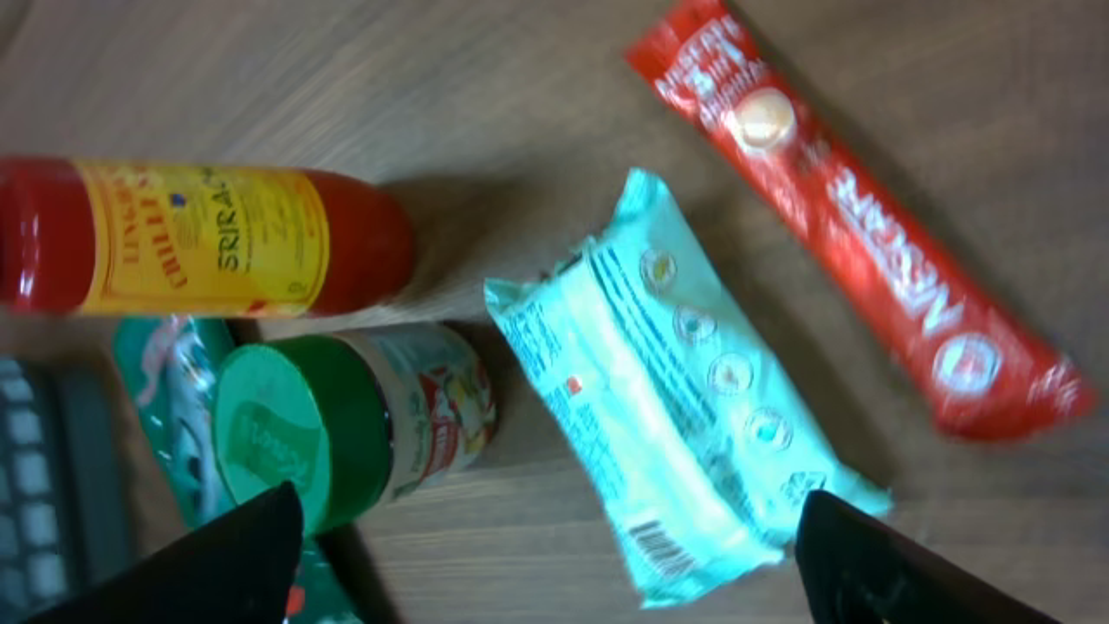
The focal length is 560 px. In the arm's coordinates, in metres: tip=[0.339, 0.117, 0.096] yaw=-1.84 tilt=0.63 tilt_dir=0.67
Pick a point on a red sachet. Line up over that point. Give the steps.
Red sachet: at (998, 382)
Where the gripper would land: (681, 421)
Error right in the picture: about 0.074 m
Error up in the picture: about 0.015 m
Picture right, in the arm's axes = (cos(yaw), sin(yaw)) = (cos(-1.84), sin(-1.84)) = (-0.266, -0.964)
Picture up, in the arm's axes = (-sin(yaw), cos(yaw)) = (0.964, -0.266)
Move = error right * picture right + error up * picture up = 0.074 * (-0.266, -0.964) + 0.015 * (0.964, -0.266) = (-0.005, -0.075) m
New position = tip + move = (0.339, 0.117) + (-0.005, -0.075) = (0.334, 0.042) m
Length of the move = sqrt((-0.005)^2 + (-0.075)^2) = 0.075 m
Lined up before the move (within 0.02 m)? 0.075 >= 0.02, so no
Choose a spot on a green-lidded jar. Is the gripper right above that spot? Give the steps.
Green-lidded jar: at (356, 413)
Where the gripper would land: (681, 421)
Error right in the picture: about -0.089 m
Error up in the picture: about -0.003 m
Picture right, in the arm's axes = (cos(yaw), sin(yaw)) = (cos(-1.84), sin(-1.84)) = (-0.266, -0.964)
Picture up, in the arm's axes = (-sin(yaw), cos(yaw)) = (0.964, -0.266)
Move = error right * picture right + error up * picture up = -0.089 * (-0.266, -0.964) + (-0.003) * (0.964, -0.266) = (0.021, 0.087) m
New position = tip + move = (0.339, 0.117) + (0.021, 0.087) = (0.360, 0.204) m
Length of the move = sqrt(0.021^2 + 0.087^2) = 0.089 m
Lined up (within 0.02 m)? 0.089 >= 0.02, so no
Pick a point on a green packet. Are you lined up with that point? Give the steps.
Green packet: at (652, 370)
Where the gripper would land: (681, 421)
Error right in the picture: about -0.009 m
Error up in the picture: about 0.013 m
Picture right, in the arm's axes = (cos(yaw), sin(yaw)) = (cos(-1.84), sin(-1.84)) = (-0.266, -0.964)
Picture up, in the arm's axes = (-sin(yaw), cos(yaw)) = (0.964, -0.266)
Move = error right * picture right + error up * picture up = -0.009 * (-0.266, -0.964) + 0.013 * (0.964, -0.266) = (0.015, 0.005) m
New position = tip + move = (0.339, 0.117) + (0.015, 0.005) = (0.354, 0.122) m
Length of the move = sqrt(0.015^2 + 0.005^2) = 0.016 m
Lined up (within 0.02 m)? 0.016 < 0.02, so yes
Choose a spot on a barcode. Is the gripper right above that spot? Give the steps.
Barcode: at (664, 553)
Where the gripper would land: (681, 421)
Error right in the picture: about -0.006 m
Error up in the picture: about -0.043 m
Picture right, in the arm's axes = (cos(yaw), sin(yaw)) = (cos(-1.84), sin(-1.84)) = (-0.266, -0.964)
Picture up, in the arm's axes = (-sin(yaw), cos(yaw)) = (0.964, -0.266)
Move = error right * picture right + error up * picture up = -0.006 * (-0.266, -0.964) + (-0.043) * (0.964, -0.266) = (-0.040, 0.017) m
New position = tip + move = (0.339, 0.117) + (-0.040, 0.017) = (0.299, 0.134) m
Length of the move = sqrt((-0.040)^2 + 0.017^2) = 0.043 m
Lined up (within 0.02 m)? 0.043 >= 0.02, so no
